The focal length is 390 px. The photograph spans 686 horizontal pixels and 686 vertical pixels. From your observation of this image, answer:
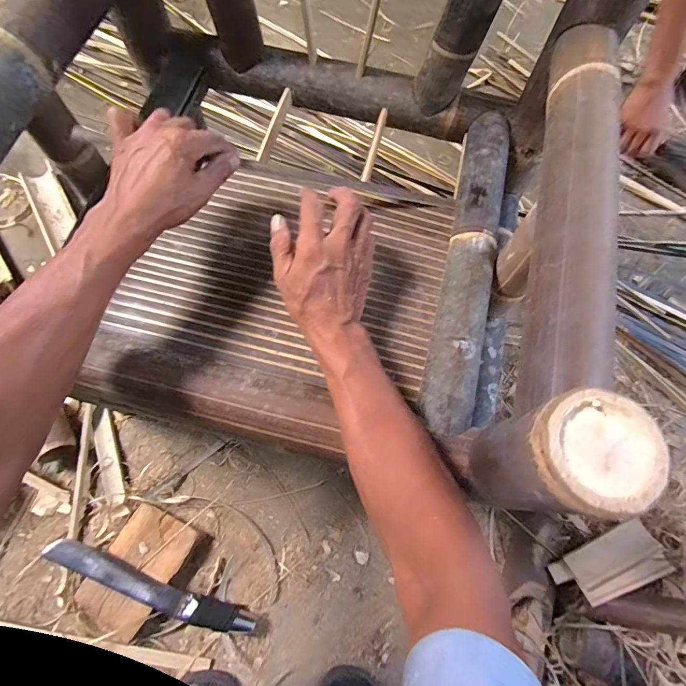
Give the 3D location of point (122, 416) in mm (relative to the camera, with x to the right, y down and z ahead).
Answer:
(-399, 133, 703)

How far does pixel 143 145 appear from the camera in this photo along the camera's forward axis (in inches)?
13.78

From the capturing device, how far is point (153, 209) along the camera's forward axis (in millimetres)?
338

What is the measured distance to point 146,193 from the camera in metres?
0.341

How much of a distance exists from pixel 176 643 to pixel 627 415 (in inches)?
27.07

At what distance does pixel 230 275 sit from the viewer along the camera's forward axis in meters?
0.457

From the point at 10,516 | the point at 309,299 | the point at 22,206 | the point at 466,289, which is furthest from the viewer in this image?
the point at 22,206

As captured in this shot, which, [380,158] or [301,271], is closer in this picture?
[301,271]

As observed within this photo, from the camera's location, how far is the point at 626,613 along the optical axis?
550 mm

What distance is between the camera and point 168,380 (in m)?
0.391

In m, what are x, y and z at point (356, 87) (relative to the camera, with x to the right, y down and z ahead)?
(0.019, -0.358, 0.544)

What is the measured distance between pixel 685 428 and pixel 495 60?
3.256 feet

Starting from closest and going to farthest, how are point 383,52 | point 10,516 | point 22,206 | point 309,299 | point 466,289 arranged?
1. point 309,299
2. point 466,289
3. point 10,516
4. point 22,206
5. point 383,52

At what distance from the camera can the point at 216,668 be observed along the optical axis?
581 millimetres

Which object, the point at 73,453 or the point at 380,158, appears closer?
the point at 73,453

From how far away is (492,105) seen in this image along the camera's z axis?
1.722 ft

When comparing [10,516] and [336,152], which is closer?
[10,516]

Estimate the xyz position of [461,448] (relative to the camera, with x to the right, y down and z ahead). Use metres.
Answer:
(0.116, 0.104, 0.380)

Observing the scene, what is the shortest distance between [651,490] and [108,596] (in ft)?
2.271

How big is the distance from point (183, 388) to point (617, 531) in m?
0.641

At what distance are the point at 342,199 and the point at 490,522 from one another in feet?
1.960

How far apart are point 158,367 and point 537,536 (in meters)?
0.619

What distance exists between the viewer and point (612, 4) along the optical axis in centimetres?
38.6
